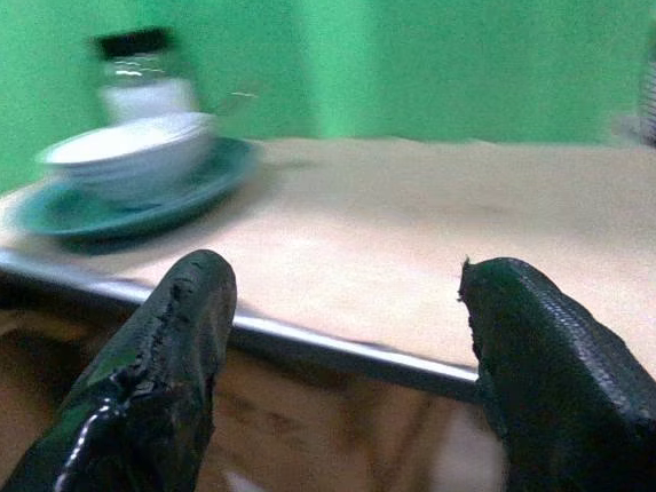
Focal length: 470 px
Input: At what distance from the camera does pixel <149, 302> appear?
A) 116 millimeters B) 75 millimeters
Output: B
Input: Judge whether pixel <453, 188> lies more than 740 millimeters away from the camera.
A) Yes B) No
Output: B
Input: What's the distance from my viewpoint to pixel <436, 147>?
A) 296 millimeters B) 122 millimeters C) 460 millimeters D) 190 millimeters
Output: C
